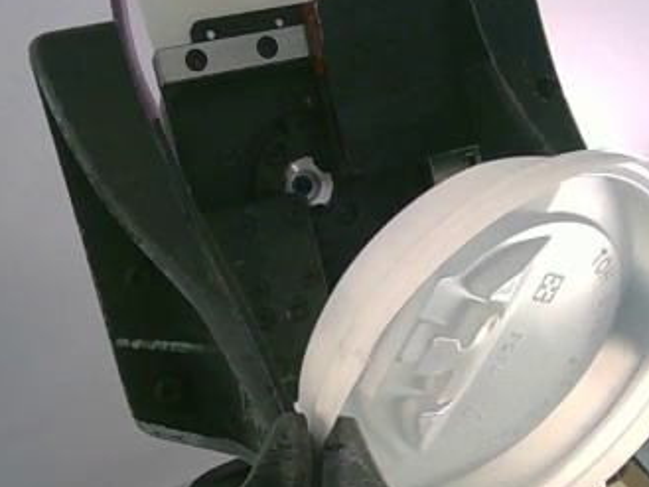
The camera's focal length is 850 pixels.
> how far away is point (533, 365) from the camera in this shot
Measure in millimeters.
171 millimeters.
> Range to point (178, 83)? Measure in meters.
0.231 meters.
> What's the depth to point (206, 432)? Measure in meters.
0.194 meters.
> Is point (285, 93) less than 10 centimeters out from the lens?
No.
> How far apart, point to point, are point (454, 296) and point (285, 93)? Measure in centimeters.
10.5 centimeters.
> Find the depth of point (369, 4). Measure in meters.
0.234 meters.
